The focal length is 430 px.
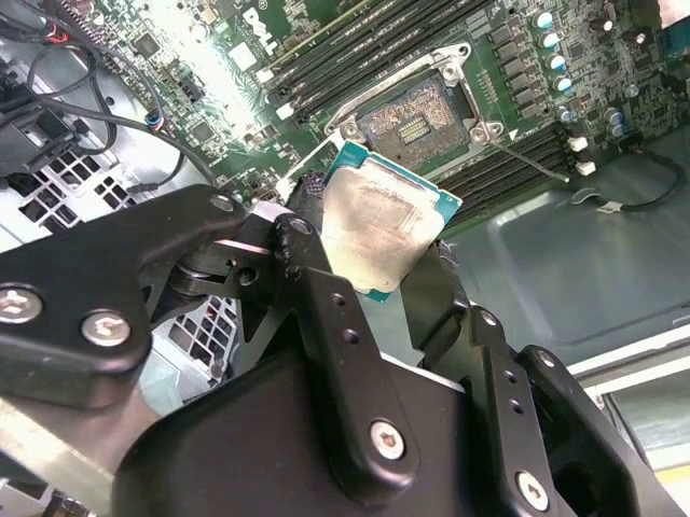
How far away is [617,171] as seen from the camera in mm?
285

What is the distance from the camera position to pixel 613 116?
0.269m

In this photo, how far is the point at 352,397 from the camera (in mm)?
65

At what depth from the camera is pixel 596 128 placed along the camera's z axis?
0.920 ft

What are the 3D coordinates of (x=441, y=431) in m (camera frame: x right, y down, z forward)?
(0.017, 0.031, 0.075)

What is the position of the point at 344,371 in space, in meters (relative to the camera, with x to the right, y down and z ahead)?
(0.000, 0.019, 0.070)

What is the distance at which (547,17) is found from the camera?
0.785ft

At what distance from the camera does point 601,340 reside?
0.686 ft

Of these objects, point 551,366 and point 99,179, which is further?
point 99,179

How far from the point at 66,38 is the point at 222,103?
9.5 cm

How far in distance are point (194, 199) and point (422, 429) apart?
0.232 feet

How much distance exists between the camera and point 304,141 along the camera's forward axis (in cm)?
29.0

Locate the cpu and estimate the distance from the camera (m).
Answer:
(377, 221), 0.141 m

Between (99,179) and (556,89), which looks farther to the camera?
(99,179)

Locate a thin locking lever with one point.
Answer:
(520, 158)

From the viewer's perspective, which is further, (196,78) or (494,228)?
(494,228)

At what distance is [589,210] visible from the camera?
28.0cm

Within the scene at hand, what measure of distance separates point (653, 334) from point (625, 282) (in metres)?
0.046

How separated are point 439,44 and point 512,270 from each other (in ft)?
0.482
